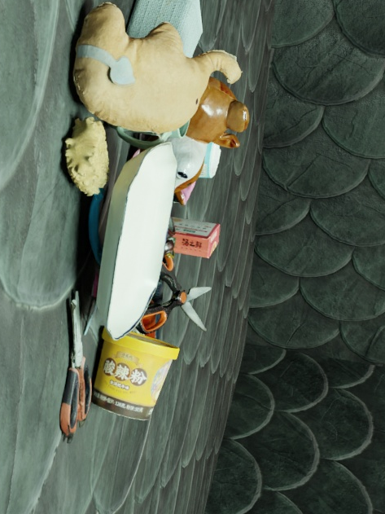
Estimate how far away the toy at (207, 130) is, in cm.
110.9
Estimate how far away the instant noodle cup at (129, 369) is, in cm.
112.0
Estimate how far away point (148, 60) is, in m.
0.854
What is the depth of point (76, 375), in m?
0.985
